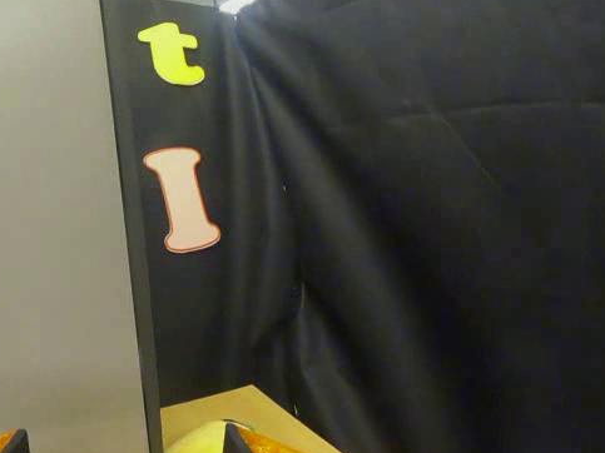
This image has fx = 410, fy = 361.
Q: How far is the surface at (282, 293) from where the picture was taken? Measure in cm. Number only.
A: 118.7
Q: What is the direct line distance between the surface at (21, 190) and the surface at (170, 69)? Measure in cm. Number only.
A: 100.8
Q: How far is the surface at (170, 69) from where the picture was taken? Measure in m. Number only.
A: 1.097
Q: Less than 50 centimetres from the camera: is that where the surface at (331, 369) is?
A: no
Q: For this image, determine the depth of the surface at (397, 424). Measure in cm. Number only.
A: 93.7
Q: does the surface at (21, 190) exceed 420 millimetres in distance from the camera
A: no
